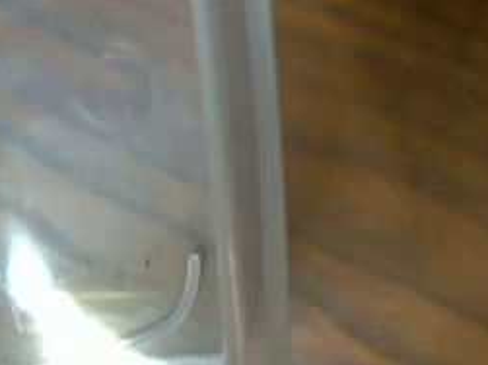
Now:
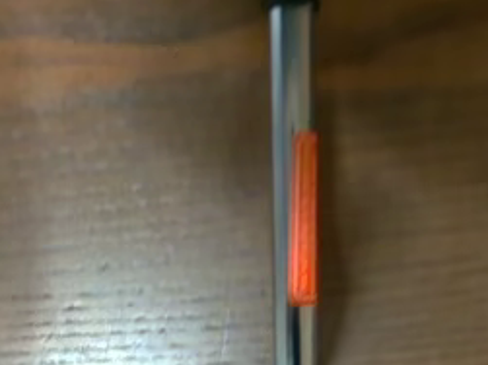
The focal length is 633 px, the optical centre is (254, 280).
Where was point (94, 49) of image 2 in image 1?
out of view
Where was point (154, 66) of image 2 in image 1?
out of view
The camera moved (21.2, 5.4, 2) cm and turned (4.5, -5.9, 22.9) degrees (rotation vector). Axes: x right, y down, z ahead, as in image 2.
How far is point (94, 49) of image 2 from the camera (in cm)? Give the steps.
In image 1: out of view, so can't triangulate
Depth by eye ≈ 14.7 cm
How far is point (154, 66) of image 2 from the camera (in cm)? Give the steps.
In image 1: out of view, so can't triangulate
Depth by eye ≈ 14.8 cm
